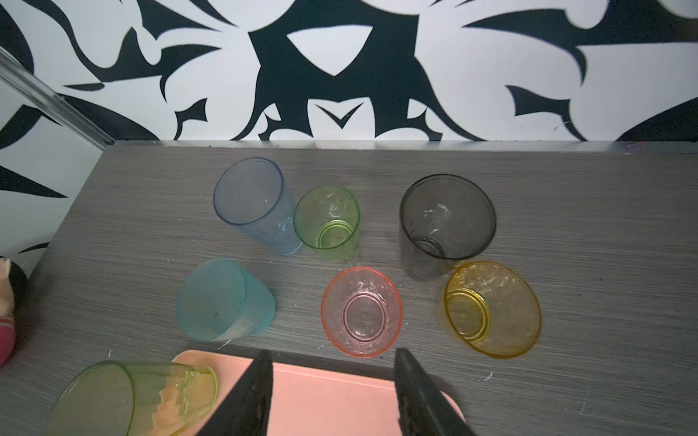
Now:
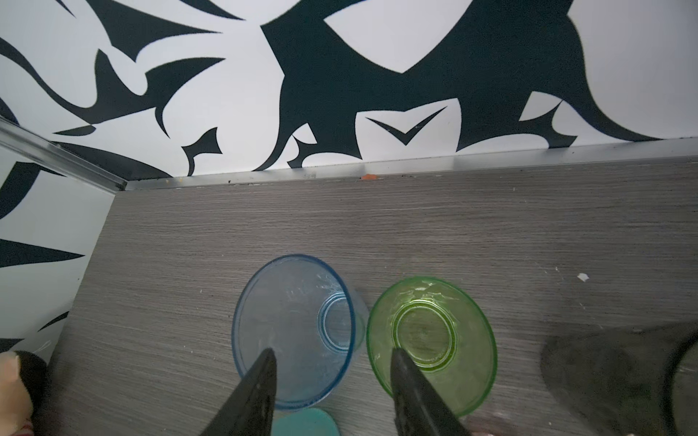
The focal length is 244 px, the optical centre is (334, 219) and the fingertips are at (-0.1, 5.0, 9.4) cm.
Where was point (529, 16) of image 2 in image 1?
[397, 53]
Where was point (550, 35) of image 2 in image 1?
[409, 65]
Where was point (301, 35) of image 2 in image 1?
[273, 42]
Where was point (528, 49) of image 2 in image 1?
[400, 71]
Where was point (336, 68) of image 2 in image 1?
[294, 67]
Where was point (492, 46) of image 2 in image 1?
[382, 66]
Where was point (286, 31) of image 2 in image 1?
[264, 38]
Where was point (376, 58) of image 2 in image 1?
[318, 64]
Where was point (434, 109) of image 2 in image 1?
[356, 103]
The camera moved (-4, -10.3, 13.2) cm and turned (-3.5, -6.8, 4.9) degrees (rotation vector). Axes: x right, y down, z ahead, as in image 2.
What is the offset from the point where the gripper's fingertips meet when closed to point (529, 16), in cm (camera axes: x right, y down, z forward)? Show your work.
Same point in image 1: (397, 53)
Lens distortion: small
Without the rotation = (397, 53) rotated by (3.5, 6.8, -4.9) degrees = (416, 17)
Shift in x = 416 - 529 = -113 px
Pixels from centre = 416 - 334 = 82 px
Depth = (focal length × move right - pixels from centre × move ahead) / shift = (244 × (-4) - 82 × 13.2) / (-113) = (-976 - 1082.4) / (-113) = -2058.4 / (-113) = 18.2 cm
Right of the camera ≈ 14.6 cm
Down from the camera ≈ -14.2 cm
From the fingertips = (right, down, depth) - fingertips = (14.6, -14.2, 18.2) - (-0.1, 5.0, 9.4) = (14.7, -19.2, 8.8) cm
Between the fingers? no
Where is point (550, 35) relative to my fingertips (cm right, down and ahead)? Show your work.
Same point in image 1: (409, 65)
Lens distortion: small
Without the rotation = (409, 65) rotated by (3.5, 6.8, -4.9) degrees = (431, 28)
Shift in x = 431 - 550 = -119 px
Pixels from centre = 431 - 334 = 97 px
Depth = (focal length × move right - pixels from centre × move ahead) / shift = (244 × (-4) - 97 × 13.2) / (-119) = (-976 - 1280.4) / (-119) = -2256.4 / (-119) = 19.0 cm
Right of the camera ≈ 16.8 cm
Down from the camera ≈ -13.5 cm
From the fingertips = (right, down, depth) - fingertips = (16.8, -13.5, 19.0) - (-0.1, 5.0, 9.4) = (16.9, -18.5, 9.6) cm
Between the fingers? no
